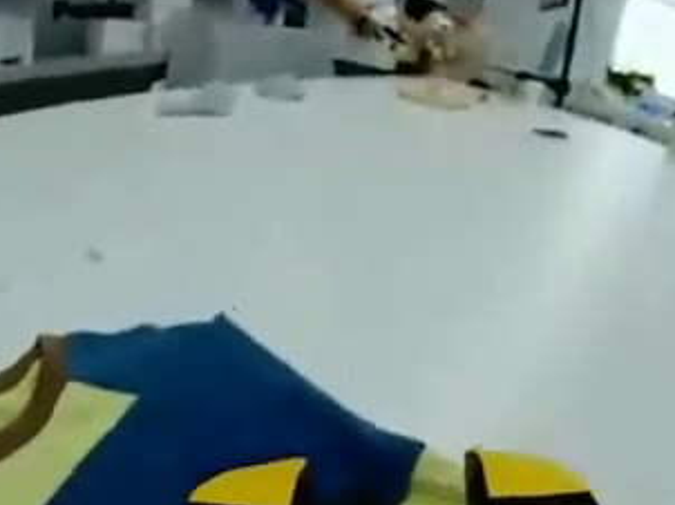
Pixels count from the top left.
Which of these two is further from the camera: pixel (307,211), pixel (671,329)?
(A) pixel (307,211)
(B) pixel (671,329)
(A) pixel (307,211)
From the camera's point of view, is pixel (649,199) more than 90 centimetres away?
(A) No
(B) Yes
(A) No
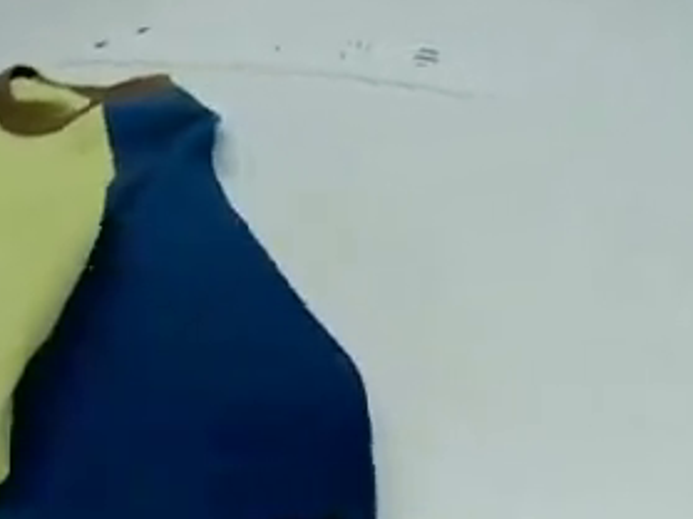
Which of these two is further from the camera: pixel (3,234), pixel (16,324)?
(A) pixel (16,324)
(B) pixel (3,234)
(B) pixel (3,234)
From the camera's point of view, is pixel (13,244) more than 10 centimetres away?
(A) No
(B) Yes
(B) Yes
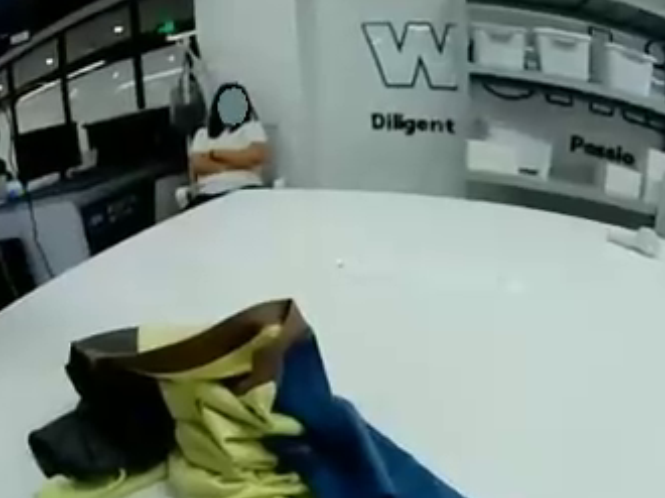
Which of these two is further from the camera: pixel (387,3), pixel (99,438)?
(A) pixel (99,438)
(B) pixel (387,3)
(B) pixel (387,3)
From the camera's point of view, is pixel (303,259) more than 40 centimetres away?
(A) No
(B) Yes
(B) Yes
